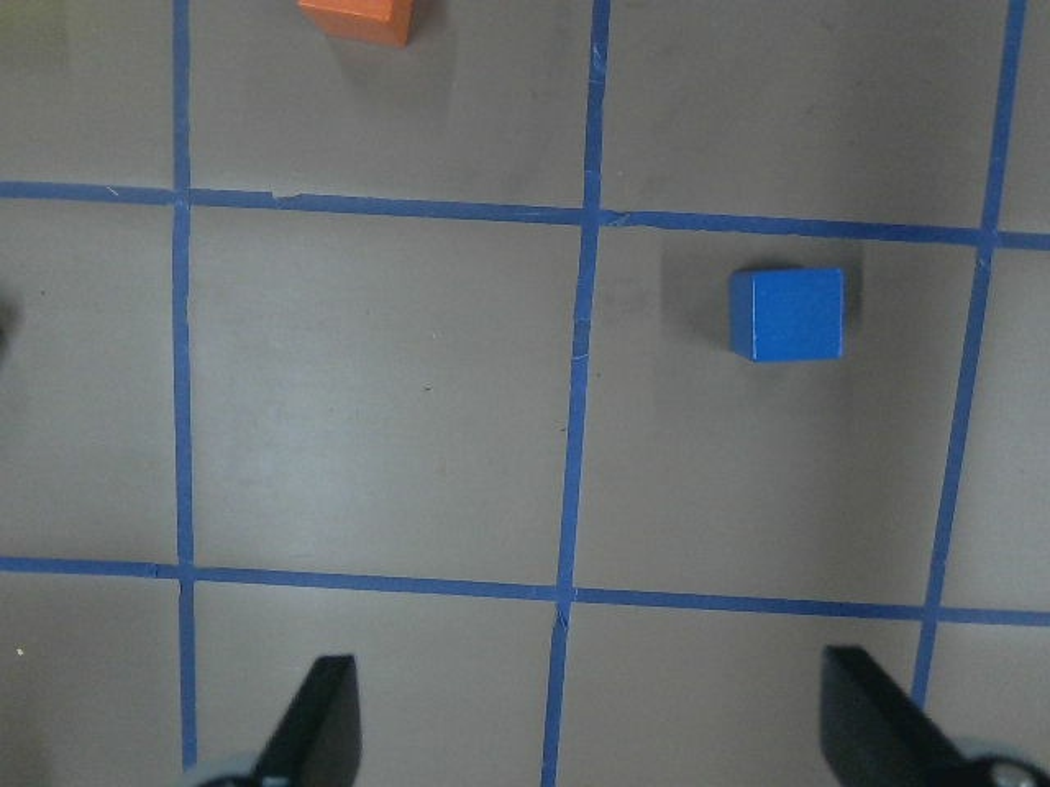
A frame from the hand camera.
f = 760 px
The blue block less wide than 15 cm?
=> yes
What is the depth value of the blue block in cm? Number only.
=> 40.8
